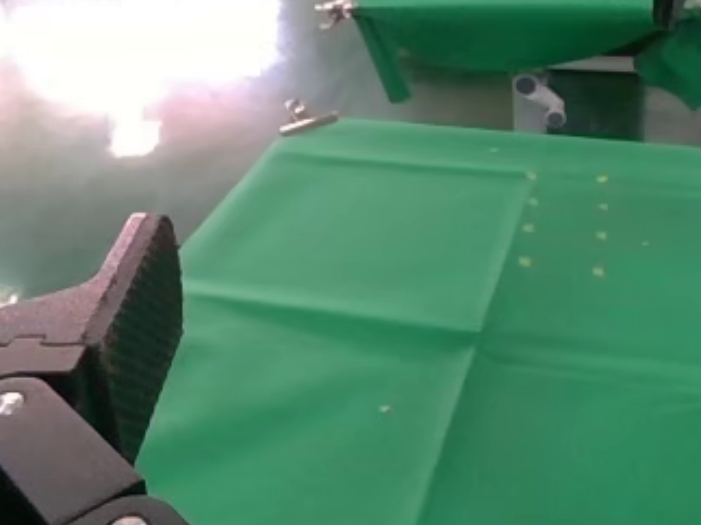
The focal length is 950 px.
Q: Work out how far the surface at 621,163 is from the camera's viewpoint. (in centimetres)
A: 101.9 centimetres.
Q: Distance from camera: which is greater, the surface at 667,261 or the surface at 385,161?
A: The surface at 385,161.
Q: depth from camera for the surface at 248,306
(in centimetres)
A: 86.4 centimetres.
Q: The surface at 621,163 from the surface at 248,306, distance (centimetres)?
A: 44.5 centimetres.
